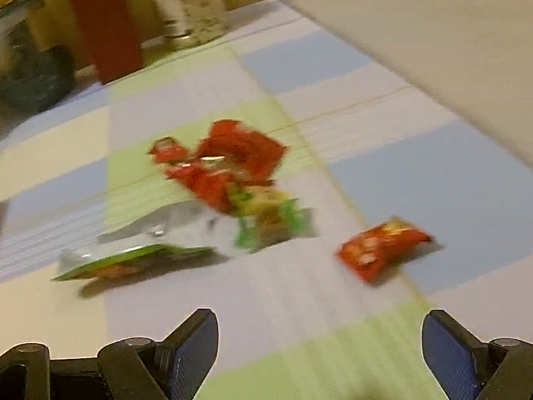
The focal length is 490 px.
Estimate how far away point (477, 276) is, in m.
0.26
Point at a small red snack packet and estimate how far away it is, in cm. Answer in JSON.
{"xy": [373, 250], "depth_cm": 26.7}
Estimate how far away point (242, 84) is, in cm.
52.3
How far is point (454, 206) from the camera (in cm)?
30.2
